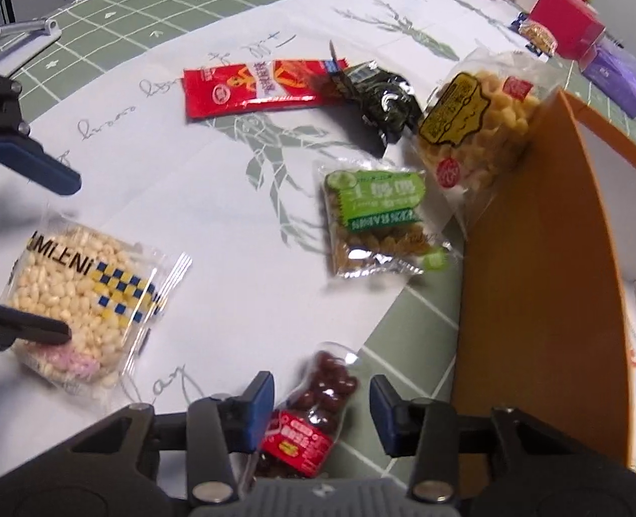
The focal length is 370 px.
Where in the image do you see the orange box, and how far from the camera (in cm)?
(531,282), 15.1 cm

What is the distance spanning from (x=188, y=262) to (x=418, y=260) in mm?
125

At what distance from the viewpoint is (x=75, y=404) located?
0.472ft

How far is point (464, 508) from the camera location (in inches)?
1.81

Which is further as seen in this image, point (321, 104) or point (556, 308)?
point (321, 104)

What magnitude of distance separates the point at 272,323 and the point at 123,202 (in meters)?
0.116

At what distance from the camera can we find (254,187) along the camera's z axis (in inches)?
8.88

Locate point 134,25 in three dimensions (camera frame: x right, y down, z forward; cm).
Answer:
(-18.8, -24.6, 30.2)

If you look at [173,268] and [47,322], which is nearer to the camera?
[47,322]

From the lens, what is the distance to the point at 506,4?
2.111ft

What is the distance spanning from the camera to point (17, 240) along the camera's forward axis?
17.5 centimetres

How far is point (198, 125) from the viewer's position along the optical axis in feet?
0.794

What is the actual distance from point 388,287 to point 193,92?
0.197 m

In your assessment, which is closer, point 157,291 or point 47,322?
point 47,322

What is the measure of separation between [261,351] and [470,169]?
15.7 centimetres

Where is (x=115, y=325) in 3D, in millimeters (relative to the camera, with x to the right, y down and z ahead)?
(-91, 28, 150)

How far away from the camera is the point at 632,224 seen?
22.1 cm

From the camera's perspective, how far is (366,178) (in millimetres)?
225
